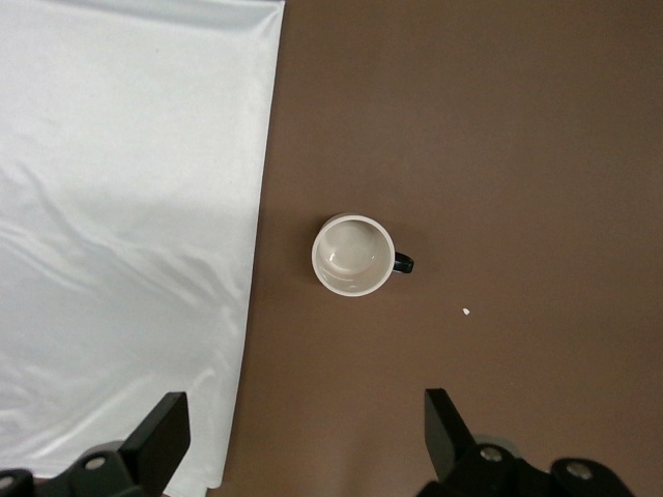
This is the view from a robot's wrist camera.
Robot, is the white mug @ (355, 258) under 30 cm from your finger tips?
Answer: No.
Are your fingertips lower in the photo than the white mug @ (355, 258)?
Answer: Yes.
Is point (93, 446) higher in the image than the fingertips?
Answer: No.
